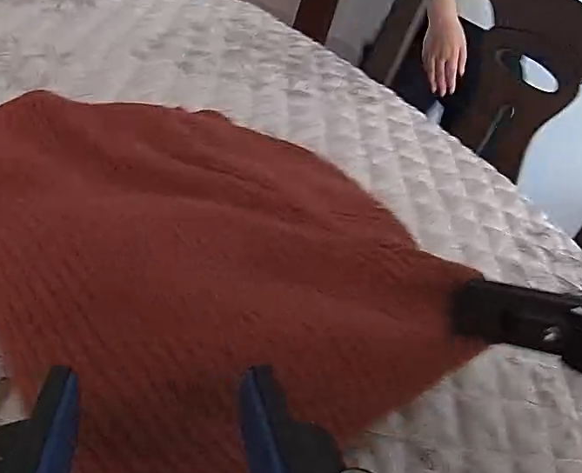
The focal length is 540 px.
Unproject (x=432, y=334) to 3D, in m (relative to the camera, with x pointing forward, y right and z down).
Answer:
(0.184, 0.051, 0.034)

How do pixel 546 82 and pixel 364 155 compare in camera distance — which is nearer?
pixel 364 155

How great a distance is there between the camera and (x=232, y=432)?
0.130 meters

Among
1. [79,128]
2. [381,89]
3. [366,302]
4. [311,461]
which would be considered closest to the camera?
[311,461]

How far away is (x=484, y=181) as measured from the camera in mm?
419

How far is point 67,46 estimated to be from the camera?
371 millimetres

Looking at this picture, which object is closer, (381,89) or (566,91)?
(381,89)

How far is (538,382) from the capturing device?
0.257 metres

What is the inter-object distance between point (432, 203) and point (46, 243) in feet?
0.865

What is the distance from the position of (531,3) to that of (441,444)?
56.1cm

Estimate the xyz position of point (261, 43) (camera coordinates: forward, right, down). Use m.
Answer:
(0.501, -0.023, -0.188)

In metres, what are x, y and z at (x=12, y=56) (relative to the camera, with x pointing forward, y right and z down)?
(0.332, -0.194, -0.133)

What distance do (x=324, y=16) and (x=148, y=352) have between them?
3129 millimetres

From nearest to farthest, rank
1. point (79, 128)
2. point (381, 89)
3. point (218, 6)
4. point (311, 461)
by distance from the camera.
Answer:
point (311, 461), point (79, 128), point (381, 89), point (218, 6)

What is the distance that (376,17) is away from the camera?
2.897 m

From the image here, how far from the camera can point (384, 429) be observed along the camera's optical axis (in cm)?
20.1

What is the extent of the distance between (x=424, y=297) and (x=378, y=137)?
23.6 centimetres

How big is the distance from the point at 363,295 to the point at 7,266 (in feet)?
0.403

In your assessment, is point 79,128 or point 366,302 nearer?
point 366,302

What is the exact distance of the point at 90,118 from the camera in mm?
231

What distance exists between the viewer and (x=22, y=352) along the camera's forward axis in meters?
0.133

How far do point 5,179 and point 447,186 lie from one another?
0.304m

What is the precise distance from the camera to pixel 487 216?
1.231 ft
